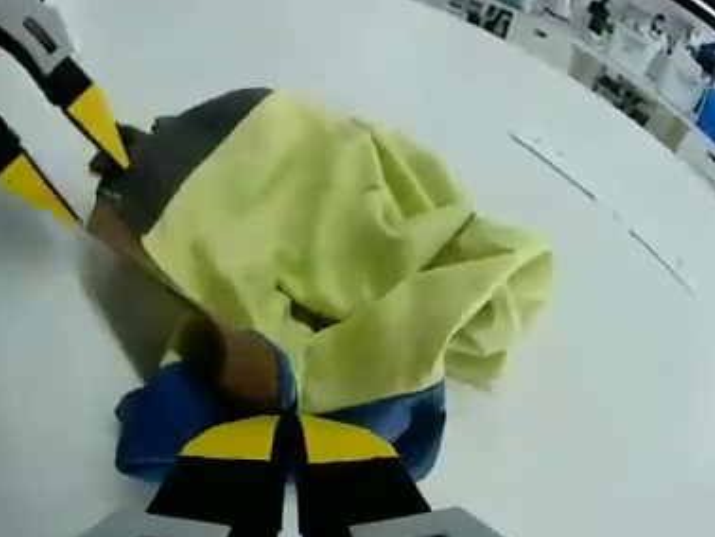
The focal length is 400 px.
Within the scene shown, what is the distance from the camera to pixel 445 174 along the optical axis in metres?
0.27

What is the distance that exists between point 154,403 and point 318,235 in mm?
118

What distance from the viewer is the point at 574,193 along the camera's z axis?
0.38m

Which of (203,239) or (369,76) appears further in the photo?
(369,76)

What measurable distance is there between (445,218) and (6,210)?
27.1 centimetres

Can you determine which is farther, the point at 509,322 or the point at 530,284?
the point at 530,284

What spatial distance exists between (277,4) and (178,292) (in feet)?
2.27

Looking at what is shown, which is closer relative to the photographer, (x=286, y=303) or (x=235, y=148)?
(x=286, y=303)

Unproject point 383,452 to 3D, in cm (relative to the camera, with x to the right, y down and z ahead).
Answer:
(0.8, 4.6, 9.3)

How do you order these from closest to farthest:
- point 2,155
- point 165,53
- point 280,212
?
point 2,155 → point 280,212 → point 165,53

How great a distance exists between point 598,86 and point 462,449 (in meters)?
5.06

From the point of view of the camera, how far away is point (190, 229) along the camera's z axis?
0.19 meters

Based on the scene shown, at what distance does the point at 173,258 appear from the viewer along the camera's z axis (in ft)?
0.58

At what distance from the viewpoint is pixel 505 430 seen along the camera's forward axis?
18.5 centimetres

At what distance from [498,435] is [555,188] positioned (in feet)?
0.92

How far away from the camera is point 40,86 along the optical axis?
138 millimetres

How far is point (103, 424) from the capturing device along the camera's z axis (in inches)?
5.36

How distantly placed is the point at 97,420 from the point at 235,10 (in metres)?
0.68

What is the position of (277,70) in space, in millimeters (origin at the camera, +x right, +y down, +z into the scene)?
(-84, -221, 402)

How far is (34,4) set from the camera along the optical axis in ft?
0.38

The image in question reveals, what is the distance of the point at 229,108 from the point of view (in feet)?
0.74

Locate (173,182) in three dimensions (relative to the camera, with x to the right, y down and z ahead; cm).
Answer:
(-9.7, -4.5, 19.3)

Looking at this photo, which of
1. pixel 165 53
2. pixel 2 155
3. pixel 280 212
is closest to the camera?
pixel 2 155
